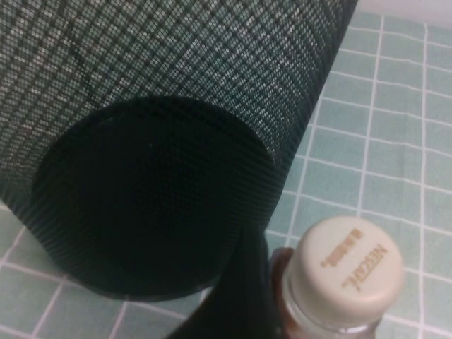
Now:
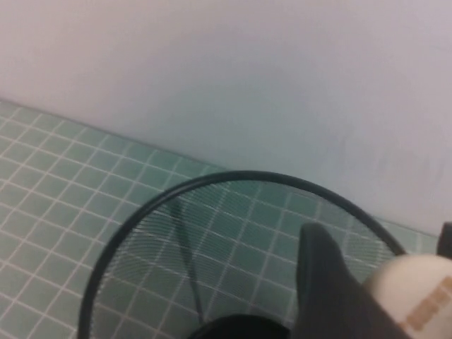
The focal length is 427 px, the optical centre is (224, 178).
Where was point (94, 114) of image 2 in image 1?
out of view
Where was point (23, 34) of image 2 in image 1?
out of view
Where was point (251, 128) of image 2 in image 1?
out of view
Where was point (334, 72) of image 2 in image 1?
out of view
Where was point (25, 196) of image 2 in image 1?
out of view
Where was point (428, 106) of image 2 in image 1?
out of view
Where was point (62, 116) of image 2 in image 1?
out of view
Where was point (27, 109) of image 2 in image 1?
out of view
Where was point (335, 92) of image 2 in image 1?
out of view
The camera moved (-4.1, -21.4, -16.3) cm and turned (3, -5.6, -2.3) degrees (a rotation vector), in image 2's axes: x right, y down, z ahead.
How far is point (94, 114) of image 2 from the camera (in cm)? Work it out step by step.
Match in image 1: out of view, so can't triangulate
Estimated depth ≈ 72.2 cm
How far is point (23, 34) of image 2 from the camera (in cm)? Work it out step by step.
Match in image 1: out of view, so can't triangulate
Estimated depth ≈ 62.7 cm
